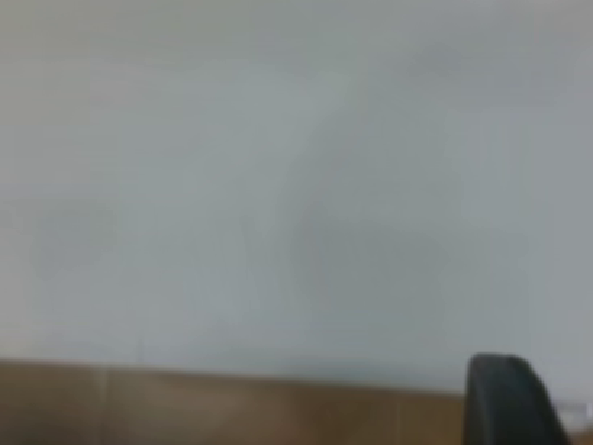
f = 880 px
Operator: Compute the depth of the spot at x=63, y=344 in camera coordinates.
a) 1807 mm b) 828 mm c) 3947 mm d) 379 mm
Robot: d
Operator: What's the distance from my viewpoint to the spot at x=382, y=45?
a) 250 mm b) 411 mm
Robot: b
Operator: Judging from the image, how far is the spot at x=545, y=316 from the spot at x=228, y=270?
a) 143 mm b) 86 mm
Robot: a
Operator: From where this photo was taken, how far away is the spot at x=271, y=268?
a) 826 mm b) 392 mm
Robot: b
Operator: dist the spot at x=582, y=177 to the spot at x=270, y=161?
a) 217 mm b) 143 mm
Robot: b
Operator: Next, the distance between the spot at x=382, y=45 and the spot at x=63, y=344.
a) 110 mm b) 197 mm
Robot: b
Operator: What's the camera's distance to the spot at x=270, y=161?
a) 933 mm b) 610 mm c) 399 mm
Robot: c
